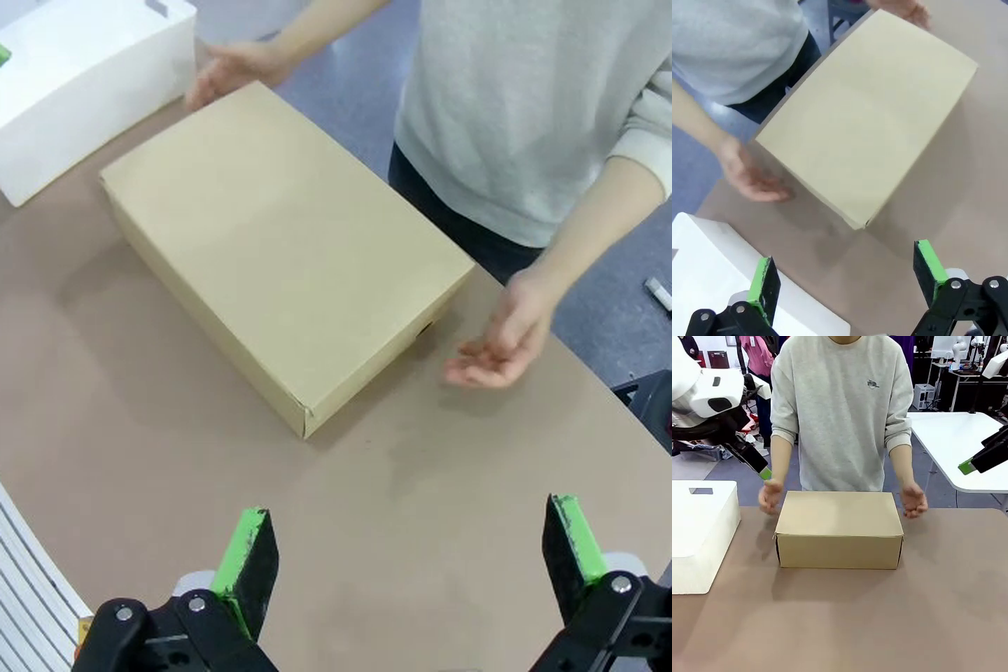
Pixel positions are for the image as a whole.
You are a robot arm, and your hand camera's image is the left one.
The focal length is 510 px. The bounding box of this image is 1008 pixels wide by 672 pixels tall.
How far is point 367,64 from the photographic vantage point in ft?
6.360

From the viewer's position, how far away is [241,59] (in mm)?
516

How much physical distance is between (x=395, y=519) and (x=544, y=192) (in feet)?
1.407

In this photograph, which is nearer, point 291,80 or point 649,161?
point 649,161

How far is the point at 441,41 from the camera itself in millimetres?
501

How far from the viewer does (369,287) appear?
1.382 ft

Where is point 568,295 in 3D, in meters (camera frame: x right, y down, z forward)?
(0.766, -0.136, 1.563)

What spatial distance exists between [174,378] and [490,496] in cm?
34.1

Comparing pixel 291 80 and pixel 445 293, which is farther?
pixel 291 80

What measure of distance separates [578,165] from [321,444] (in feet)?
1.387

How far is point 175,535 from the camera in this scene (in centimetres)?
45.4

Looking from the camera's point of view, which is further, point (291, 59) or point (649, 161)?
point (291, 59)

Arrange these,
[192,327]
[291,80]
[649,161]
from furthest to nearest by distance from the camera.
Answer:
1. [291,80]
2. [192,327]
3. [649,161]

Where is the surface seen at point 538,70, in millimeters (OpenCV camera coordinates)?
(202, -272, 443)

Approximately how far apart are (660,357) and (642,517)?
129.1 cm

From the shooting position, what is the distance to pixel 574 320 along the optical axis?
1.535 m

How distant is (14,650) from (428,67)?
0.880 m

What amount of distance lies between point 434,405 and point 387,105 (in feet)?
5.439

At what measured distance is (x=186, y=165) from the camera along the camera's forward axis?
0.472 m

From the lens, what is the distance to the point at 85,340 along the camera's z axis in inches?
20.75

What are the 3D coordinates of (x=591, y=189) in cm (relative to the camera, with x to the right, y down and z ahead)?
(24.7, -14.5, 44.2)

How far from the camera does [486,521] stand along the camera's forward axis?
45.8 cm

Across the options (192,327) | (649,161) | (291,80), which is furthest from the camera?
(291,80)
